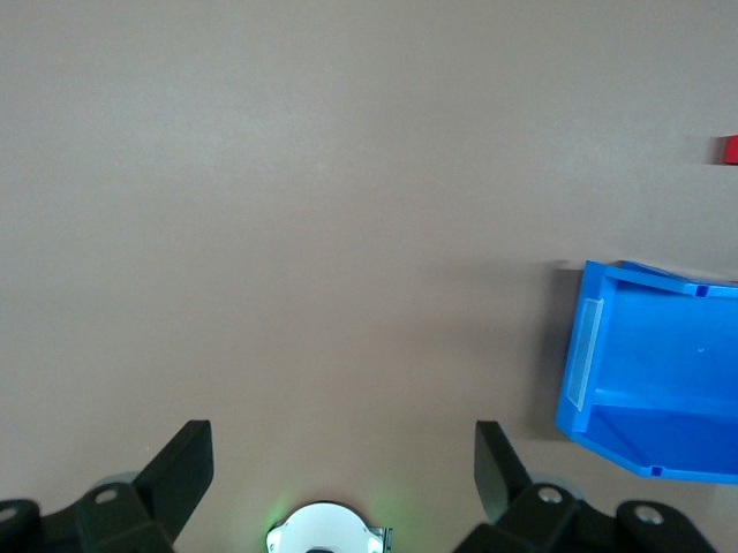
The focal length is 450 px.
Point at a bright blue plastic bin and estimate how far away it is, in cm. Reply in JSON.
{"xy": [649, 398], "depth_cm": 65.8}
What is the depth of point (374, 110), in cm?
59.0
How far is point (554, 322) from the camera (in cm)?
64.4
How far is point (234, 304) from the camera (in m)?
0.647
